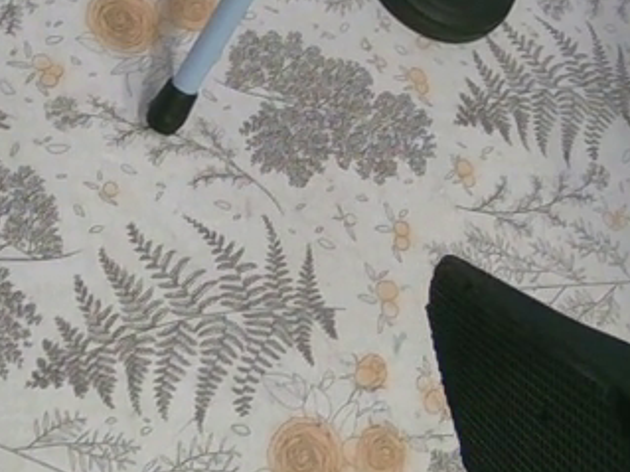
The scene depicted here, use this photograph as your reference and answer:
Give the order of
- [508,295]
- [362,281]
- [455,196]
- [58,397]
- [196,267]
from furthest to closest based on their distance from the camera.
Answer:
[455,196]
[362,281]
[196,267]
[58,397]
[508,295]

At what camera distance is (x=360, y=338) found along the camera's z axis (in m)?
0.450

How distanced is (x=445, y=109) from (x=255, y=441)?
225 mm

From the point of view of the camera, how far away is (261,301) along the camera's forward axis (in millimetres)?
428

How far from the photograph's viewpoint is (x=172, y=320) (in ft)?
1.327

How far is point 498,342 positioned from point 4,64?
33.8 cm

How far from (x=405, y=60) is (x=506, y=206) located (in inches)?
4.07

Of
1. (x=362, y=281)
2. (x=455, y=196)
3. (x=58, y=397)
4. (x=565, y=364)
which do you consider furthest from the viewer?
(x=455, y=196)

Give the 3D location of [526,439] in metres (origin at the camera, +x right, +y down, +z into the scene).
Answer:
(0.025, 0.025, 0.113)

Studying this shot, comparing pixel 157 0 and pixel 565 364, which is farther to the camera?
pixel 157 0

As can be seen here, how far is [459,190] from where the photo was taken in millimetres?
503

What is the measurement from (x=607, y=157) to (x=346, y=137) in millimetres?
188

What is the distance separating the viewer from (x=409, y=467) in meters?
0.446

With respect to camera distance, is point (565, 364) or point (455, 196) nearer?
point (565, 364)

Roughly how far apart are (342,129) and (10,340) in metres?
0.213

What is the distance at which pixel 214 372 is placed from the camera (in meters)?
0.409

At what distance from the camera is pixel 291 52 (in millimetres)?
472

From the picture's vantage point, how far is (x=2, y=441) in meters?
0.356

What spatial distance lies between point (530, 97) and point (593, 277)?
0.115 m

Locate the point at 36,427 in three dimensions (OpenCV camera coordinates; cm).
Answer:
(-12.1, 8.3, 36.4)

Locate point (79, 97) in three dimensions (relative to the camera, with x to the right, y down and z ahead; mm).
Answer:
(-117, -68, 407)

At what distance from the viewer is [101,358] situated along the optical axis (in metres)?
0.384

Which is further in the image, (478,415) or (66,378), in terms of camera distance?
(66,378)
